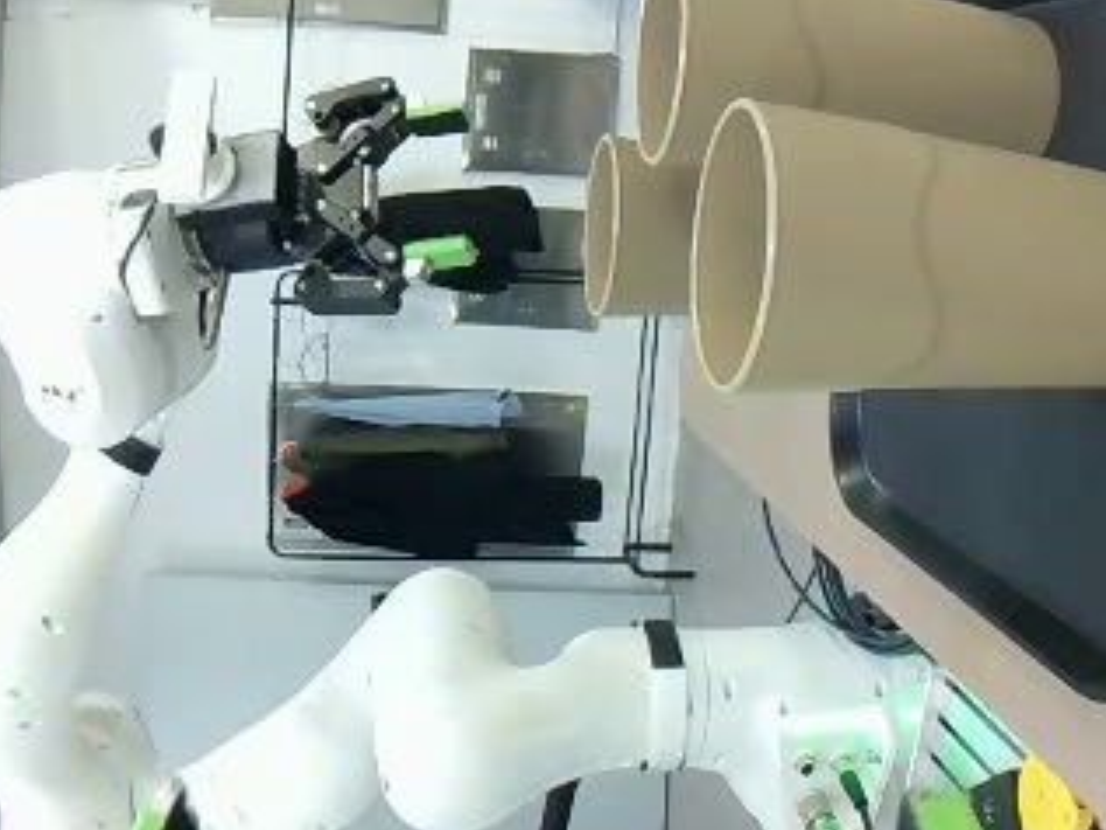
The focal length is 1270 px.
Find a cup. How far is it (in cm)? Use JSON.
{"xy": [862, 257], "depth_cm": 32.8}
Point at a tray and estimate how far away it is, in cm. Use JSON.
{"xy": [1065, 509], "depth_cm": 44.8}
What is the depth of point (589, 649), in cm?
94.2
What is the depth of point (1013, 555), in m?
0.488
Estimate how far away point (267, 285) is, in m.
4.339
